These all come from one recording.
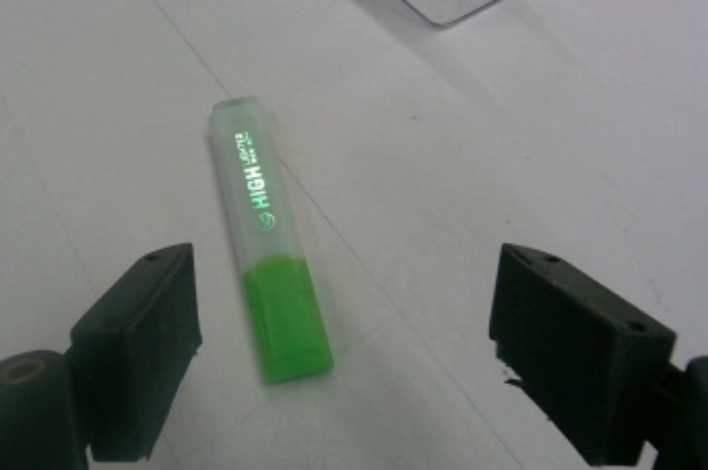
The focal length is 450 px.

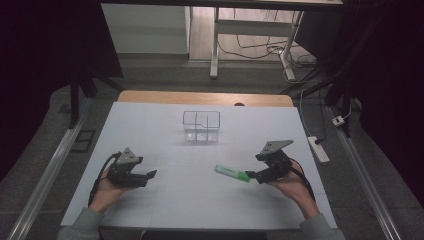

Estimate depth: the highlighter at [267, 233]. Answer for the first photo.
16 cm

